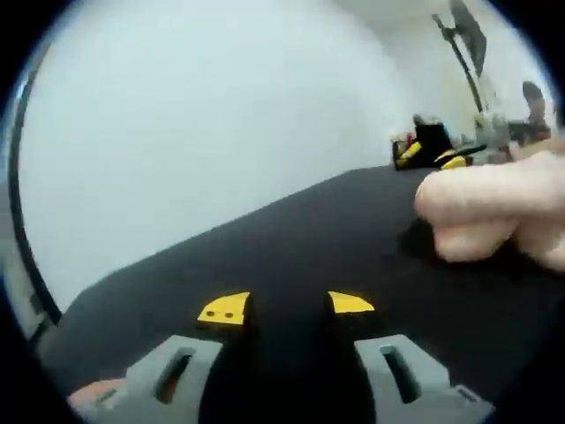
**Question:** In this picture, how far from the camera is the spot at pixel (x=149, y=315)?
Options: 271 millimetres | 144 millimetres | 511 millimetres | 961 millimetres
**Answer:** 144 millimetres

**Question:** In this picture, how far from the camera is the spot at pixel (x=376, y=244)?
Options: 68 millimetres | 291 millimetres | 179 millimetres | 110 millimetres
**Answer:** 179 millimetres

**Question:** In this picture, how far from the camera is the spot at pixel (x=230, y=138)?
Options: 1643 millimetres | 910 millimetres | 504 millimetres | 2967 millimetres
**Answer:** 504 millimetres

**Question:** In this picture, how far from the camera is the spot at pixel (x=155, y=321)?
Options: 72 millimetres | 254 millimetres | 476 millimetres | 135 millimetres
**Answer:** 135 millimetres

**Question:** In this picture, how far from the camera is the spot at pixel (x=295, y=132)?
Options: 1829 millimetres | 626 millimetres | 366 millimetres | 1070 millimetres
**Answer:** 626 millimetres

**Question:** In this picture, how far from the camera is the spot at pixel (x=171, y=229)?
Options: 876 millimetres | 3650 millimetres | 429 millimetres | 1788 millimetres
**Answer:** 429 millimetres

